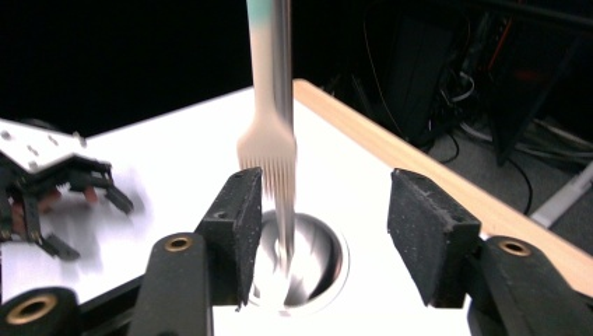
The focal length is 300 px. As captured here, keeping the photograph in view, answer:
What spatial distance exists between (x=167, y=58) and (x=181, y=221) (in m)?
0.791

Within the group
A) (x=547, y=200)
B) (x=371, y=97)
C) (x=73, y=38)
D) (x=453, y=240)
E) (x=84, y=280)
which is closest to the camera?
(x=453, y=240)

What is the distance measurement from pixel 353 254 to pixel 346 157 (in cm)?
17.5

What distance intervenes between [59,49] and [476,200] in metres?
1.065

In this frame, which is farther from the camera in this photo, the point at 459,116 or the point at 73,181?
the point at 459,116

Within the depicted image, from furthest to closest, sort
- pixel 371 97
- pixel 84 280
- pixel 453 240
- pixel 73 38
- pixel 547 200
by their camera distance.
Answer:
pixel 371 97, pixel 547 200, pixel 73 38, pixel 84 280, pixel 453 240

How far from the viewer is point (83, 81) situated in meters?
0.904

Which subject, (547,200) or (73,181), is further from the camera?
(547,200)

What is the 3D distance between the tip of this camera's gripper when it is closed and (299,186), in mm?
336

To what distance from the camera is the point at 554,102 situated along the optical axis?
1574 millimetres

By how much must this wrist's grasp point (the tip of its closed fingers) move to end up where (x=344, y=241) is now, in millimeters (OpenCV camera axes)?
(52, 81, 261)

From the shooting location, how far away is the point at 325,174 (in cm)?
46.5

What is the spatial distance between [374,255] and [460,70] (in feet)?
4.602

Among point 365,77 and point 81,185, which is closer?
point 81,185

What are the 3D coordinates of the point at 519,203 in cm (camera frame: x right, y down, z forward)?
(93.4, 14.5, 125.4)

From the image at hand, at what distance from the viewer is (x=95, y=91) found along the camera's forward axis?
3.081 ft

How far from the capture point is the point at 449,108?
4.882 feet

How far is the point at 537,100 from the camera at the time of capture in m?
1.023

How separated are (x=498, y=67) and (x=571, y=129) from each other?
536 millimetres

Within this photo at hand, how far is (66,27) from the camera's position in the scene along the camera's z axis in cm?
81.3

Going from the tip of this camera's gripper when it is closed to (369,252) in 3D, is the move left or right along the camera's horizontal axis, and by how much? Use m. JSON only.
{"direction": "right", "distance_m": 0.082}

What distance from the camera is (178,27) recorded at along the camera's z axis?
0.971m

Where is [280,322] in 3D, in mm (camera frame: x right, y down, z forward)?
(-15, 159, 312)

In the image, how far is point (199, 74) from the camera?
1.096 metres

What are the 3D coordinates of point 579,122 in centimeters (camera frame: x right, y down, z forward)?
(143.4, -23.4, 152.0)

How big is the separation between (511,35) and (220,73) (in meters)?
1.316

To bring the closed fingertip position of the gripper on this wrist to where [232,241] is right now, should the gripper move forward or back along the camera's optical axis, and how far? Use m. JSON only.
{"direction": "back", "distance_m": 0.044}
